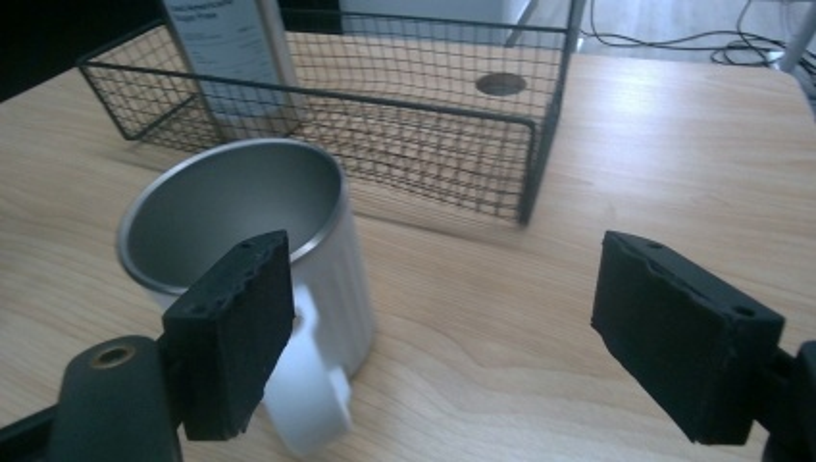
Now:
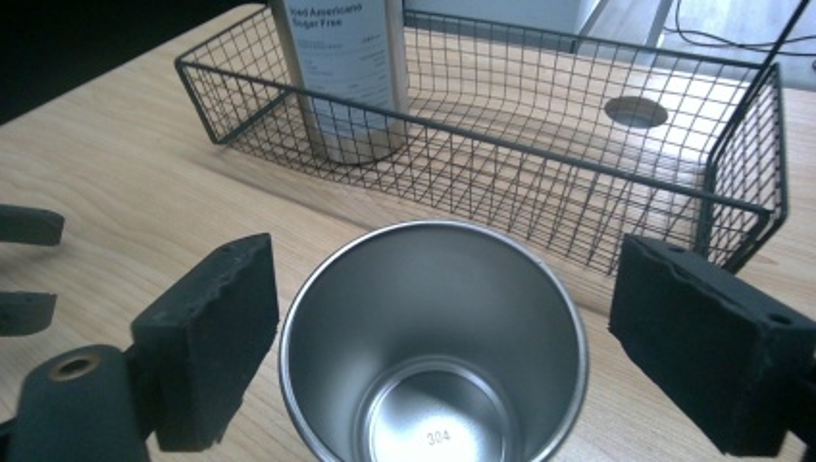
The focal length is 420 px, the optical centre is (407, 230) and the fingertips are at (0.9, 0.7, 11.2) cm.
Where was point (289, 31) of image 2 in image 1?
[174, 28]
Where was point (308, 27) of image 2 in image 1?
[188, 21]
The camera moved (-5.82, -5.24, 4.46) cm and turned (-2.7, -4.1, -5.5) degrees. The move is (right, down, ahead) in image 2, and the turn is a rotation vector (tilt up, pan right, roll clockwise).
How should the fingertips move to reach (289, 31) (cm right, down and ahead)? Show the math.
In image 1: (174, 28)
Lens distortion: small
Corrected for the turn = (174, 28) rotated by (2.7, 4.1, 5.5) degrees = (227, -9)
Parallax in x = 227 - 289 = -62 px
Pixels from centre = 227 - 407 = -180 px
Depth = (focal length * move right - pixels from centre * move ahead) / parallax = (420 * (-5.82) - (-180) * 4.46) / (-62) = (-2444.4 - (-802.8)) / (-62) = -1641.6 / (-62) = 26.5 cm
Right of the camera = (x - centre x) * depth / focal length = (289 - 407) * 26.5 / 420 = -7.4 cm
Down from the camera = (y - centre y) * depth / focal length = (31 - 230) * 26.5 / 420 = -12.6 cm
Offset = (right, down, depth) - fingertips = (-7.4, -12.6, 26.5) - (0.9, 0.7, 11.2) = (-8.3, -13.3, 15.3) cm
Would the fingertips close on that exact spot? no
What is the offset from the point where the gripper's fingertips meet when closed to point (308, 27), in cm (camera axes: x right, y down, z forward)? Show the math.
In image 1: (188, 21)
Lens distortion: small
Corrected for the turn = (188, 21) rotated by (2.7, 4.1, 5.5) degrees = (241, -16)
Parallax in x = 241 - 308 = -67 px
Pixels from centre = 241 - 407 = -166 px
Depth = (focal length * move right - pixels from centre * move ahead) / parallax = (420 * (-5.82) - (-166) * 4.46) / (-67) = (-2444.4 - (-740.36)) / (-67) = -1704.04 / (-67) = 25.4 cm
Right of the camera = (x - centre x) * depth / focal length = (308 - 407) * 25.4 / 420 = -6.0 cm
Down from the camera = (y - centre y) * depth / focal length = (27 - 230) * 25.4 / 420 = -12.3 cm
Offset = (right, down, depth) - fingertips = (-6.0, -12.3, 25.4) - (0.9, 0.7, 11.2) = (-6.9, -13.0, 14.2) cm
Would the fingertips close on that exact spot? no
